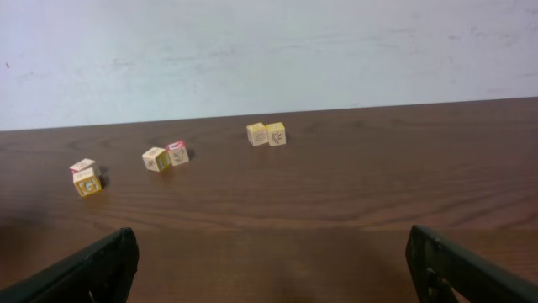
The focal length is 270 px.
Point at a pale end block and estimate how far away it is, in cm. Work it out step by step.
Pixel: (275, 127)
Edge pixels: (274, 122), (278, 145)
Size in the image = sqrt((278 - 274)**2 + (145 - 122)**2) = 23 px
Actual size ~ 4.0 cm
Distance from the camera = focal length * actual size / size in the image = 270 * 4.0 / 23 = 47.0 cm
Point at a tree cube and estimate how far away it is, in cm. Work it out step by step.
Pixel: (155, 156)
Edge pixels: (145, 165), (167, 154)
Size in the image = sqrt((167 - 145)**2 + (165 - 154)**2) = 25 px
Actual size ~ 4.1 cm
Distance from the camera = focal length * actual size / size in the image = 270 * 4.1 / 25 = 44.3 cm
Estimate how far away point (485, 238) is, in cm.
27.3
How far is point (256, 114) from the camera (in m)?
0.617
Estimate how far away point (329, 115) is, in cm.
56.6
